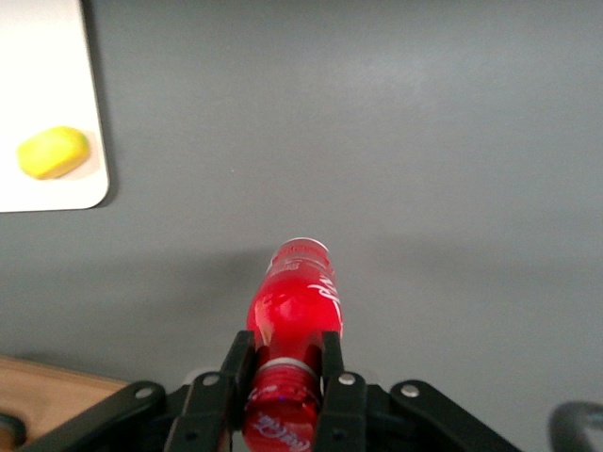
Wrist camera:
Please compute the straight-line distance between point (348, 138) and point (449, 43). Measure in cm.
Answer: Roughly 16.2 centimeters in a straight line.
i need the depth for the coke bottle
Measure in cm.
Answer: Estimated at 16.2 centimeters.
